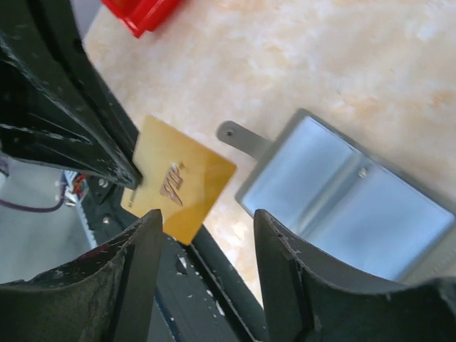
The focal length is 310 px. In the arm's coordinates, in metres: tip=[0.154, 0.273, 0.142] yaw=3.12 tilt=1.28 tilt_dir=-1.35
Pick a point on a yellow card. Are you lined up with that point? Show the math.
Yellow card: at (187, 174)
Spot straight below the gripper: (309, 239)
Gap right in the image ≈ -0.019 m
Gap up in the image ≈ 0.026 m
Image right, in the arm's axes = (cos(yaw), sin(yaw)) = (cos(3.12), sin(3.12)) = (-1.000, 0.022)
Image up, in the arm's axes = (-sin(yaw), cos(yaw)) = (-0.022, -1.000)
Move = gap right × image right + gap up × image up = -0.019 × (-1.000, 0.022) + 0.026 × (-0.022, -1.000) = (0.018, -0.026) m
New position = tip + move = (0.154, 0.273) + (0.018, -0.026) = (0.172, 0.247) m
Length of the move = √(0.018² + (-0.026)²) = 0.032 m
Lined up (within 0.02 m)? 0.032 ≥ 0.02, so no
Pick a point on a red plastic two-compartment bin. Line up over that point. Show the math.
Red plastic two-compartment bin: at (141, 13)
Spot straight below the gripper: (309, 239)
Gap right in the image ≈ -0.184 m
Gap up in the image ≈ 0.305 m
Image right, in the arm's axes = (cos(yaw), sin(yaw)) = (cos(3.12), sin(3.12)) = (-1.000, 0.022)
Image up, in the arm's axes = (-sin(yaw), cos(yaw)) = (-0.022, -1.000)
Move = gap right × image right + gap up × image up = -0.184 × (-1.000, 0.022) + 0.305 × (-0.022, -1.000) = (0.177, -0.309) m
New position = tip + move = (0.154, 0.273) + (0.177, -0.309) = (0.331, -0.036) m
Length of the move = √(0.177² + (-0.309)²) = 0.356 m
Lined up before moving (within 0.02 m)? 0.356 ≥ 0.02, so no
